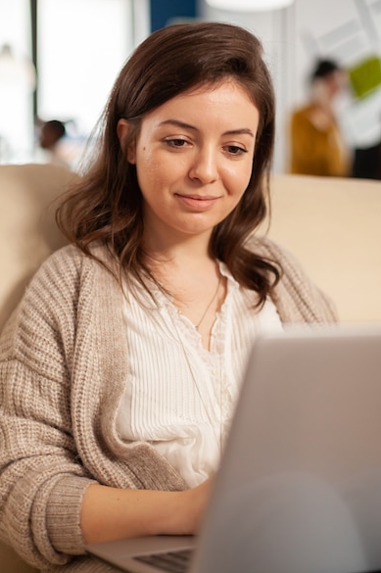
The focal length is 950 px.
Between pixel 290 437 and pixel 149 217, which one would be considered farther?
pixel 149 217

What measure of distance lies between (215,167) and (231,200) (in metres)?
0.07

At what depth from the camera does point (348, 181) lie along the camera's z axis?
1.78 m

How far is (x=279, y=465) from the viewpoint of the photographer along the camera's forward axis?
754 millimetres

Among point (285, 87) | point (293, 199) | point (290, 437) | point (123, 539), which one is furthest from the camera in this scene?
point (285, 87)

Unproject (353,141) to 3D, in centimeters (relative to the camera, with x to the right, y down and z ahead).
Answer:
(127, -114, 742)

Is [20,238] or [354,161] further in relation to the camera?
[354,161]

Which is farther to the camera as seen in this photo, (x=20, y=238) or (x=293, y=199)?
(x=293, y=199)

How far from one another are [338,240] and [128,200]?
1.45 ft

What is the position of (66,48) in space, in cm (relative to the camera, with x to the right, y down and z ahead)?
(-103, -197, 785)

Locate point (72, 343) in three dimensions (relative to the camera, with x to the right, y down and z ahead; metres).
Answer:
(-0.15, 0.07, 1.23)

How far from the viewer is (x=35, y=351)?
1.21 metres

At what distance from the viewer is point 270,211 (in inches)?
62.7

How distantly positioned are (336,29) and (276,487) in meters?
7.01

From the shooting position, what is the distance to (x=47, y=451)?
118 cm

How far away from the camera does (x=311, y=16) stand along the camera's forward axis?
735cm

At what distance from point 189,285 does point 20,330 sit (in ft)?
0.96

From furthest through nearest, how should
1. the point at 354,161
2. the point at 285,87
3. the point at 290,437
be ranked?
1. the point at 285,87
2. the point at 354,161
3. the point at 290,437

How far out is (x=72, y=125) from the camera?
702cm

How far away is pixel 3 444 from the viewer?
3.83ft

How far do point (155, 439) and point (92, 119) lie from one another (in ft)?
23.5

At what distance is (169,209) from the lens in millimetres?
1321

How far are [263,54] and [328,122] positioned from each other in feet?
13.1
